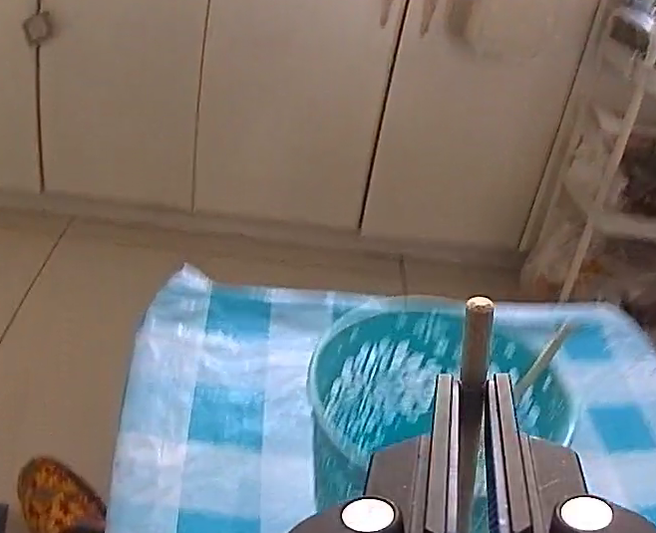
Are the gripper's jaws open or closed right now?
They are mostly closed, pinched around a thin stick.
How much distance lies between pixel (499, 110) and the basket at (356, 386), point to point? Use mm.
970 mm
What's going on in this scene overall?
A two-fingered gripper holds a thin stick over a teal container with a perforated-looking pattern, which stands on a blue and white checked cloth. Another stick leans inside the container. Behind it are pale cabinet doors, a tiled floor and a rack of items on the right.
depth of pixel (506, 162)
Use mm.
1242 mm
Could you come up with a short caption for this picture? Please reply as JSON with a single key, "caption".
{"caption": "A gripper holds a stick above a teal container on a checked tablecloth"}
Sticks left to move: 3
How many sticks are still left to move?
3 sticks
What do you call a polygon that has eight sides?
A polygon with eight sides is called an octagon.
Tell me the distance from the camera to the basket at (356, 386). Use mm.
345 mm
